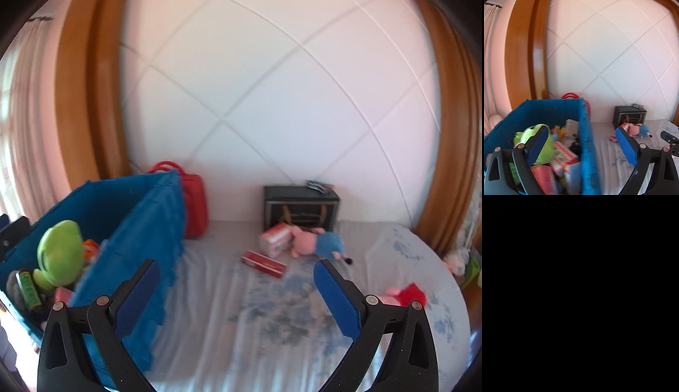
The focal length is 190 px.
how much further back is the red-white carton at (276, 243) compared to the tablecloth at (229, 304)
Answer in centimetres.
11.2
Which one's nearer, point (189, 223) or the flat red box at (264, 264)?
flat red box at (264, 264)
Find the depth of the black box at (302, 206). Answer in centimetres.
60.4
How far back from the lens is point (162, 229)? Answer in centimetres.
40.1
Would the pig plush at (314, 241) be more than 20 cm from the camera in this shot? Write 1 for yes and 0 for no.
1
Need depth of point (117, 223) from the camera. Answer in centimetres.
61.5
Between point (117, 223) and the flat red box at (264, 264), what's the distance? Answer in centimetres.
57.0
what is distance of point (292, 144) to the camera
Answer in centimetres.
63.9
